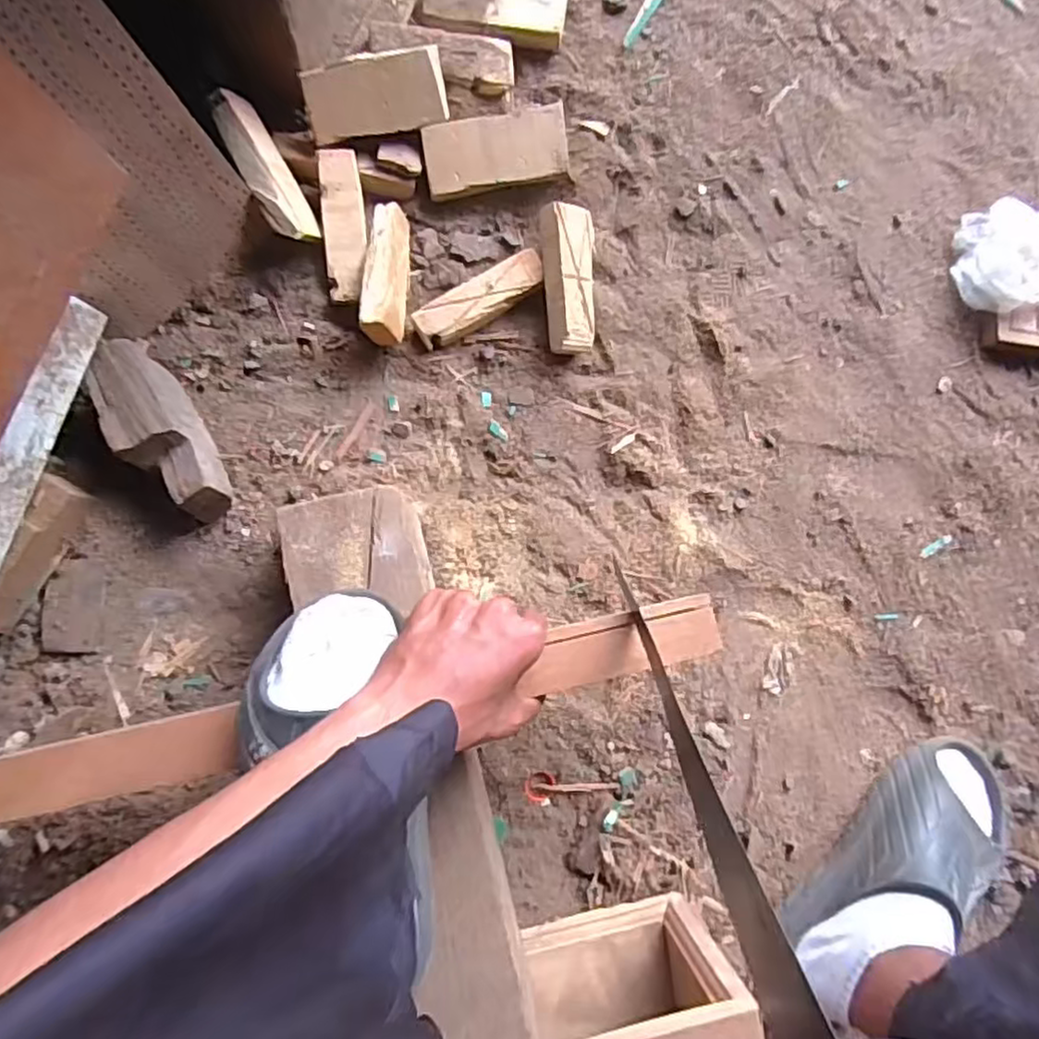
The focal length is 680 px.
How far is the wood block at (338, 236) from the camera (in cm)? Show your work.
Endpoints: (338, 148), (349, 304)
Actual size ≈ 13.6 cm
Apparent size = √((349 - 338)² + (304 - 148)²) = 156 px
Depth = focal length × actual size / apparent size = 680 × 13.6 / 156 = 59.3 cm
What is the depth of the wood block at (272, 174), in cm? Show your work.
Endpoints: (218, 88), (305, 242)
Actual size ≈ 14.7 cm
Apparent size = √((305 - 218)² + (242 - 88)²) = 177 px
Depth = focal length × actual size / apparent size = 680 × 14.7 / 177 = 56.5 cm
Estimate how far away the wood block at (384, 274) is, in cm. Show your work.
Endpoints: (390, 202), (380, 346)
Actual size ≈ 12.7 cm
Apparent size = √((390 - 380)² + (346 - 202)²) = 144 px
Depth = focal length × actual size / apparent size = 680 × 12.7 / 144 = 60.0 cm
